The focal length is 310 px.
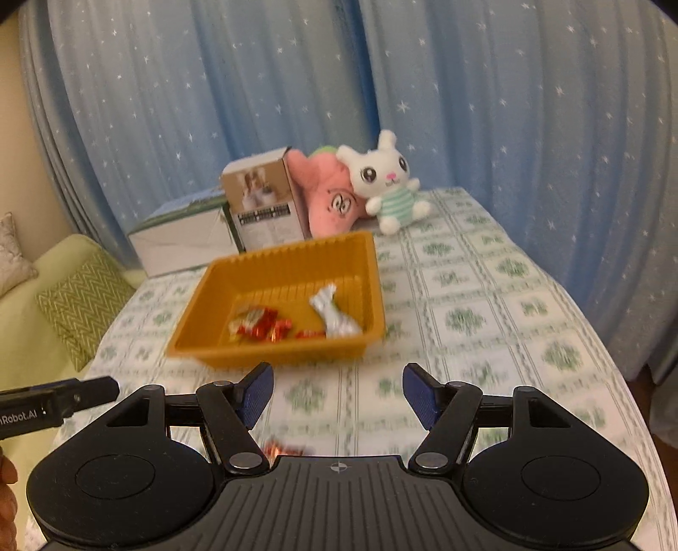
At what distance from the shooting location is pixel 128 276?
1189 millimetres

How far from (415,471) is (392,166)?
1.804 ft

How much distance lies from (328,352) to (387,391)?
0.258 ft

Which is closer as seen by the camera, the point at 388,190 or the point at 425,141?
the point at 388,190

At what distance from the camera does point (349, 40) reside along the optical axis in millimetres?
544

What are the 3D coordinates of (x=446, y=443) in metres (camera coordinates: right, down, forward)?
(0.025, 0.034, 0.063)

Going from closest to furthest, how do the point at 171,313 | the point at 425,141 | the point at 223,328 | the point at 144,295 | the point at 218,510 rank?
the point at 218,510 → the point at 223,328 → the point at 171,313 → the point at 144,295 → the point at 425,141

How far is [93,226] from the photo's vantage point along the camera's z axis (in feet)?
3.88

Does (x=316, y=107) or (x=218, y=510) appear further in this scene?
(x=316, y=107)

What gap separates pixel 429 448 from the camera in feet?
0.20

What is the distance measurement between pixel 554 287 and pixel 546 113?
507mm

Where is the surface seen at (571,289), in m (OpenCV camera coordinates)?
(0.748, -0.013, 0.819)

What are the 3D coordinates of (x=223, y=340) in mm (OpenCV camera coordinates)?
(-168, 69, 445)

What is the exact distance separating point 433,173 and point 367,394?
0.59 meters

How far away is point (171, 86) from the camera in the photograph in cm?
71.7

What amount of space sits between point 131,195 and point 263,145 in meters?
0.70

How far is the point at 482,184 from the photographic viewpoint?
0.74m

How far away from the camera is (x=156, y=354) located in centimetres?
45.2

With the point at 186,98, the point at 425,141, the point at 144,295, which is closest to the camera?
the point at 144,295

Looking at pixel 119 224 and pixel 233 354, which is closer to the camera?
pixel 233 354

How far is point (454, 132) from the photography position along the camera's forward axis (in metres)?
0.66

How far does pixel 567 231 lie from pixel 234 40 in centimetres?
104.1

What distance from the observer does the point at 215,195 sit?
0.65m
